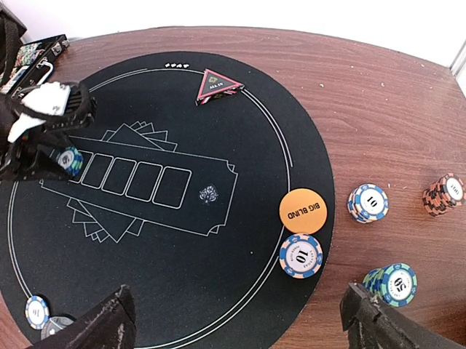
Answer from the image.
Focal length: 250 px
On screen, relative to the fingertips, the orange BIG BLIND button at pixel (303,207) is higher.
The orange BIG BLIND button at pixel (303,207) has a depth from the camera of 239 mm.
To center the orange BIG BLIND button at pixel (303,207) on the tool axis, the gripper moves 64 mm to the right and 41 mm down.
